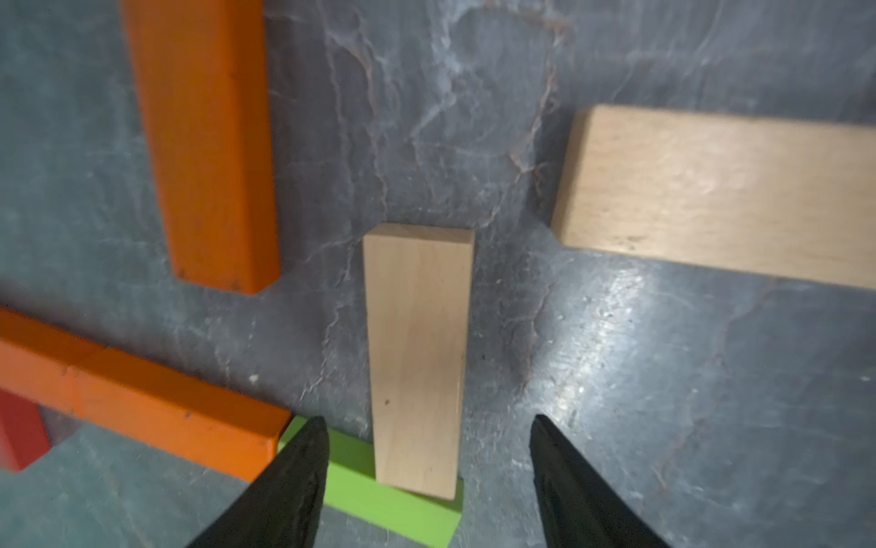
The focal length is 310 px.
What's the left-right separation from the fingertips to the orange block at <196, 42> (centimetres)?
Left 5.9 cm
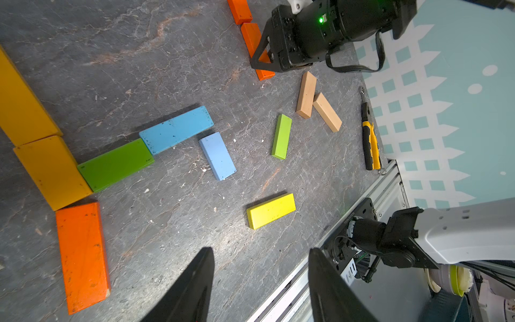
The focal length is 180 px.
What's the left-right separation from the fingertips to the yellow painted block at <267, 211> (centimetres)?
Right 1.2 cm
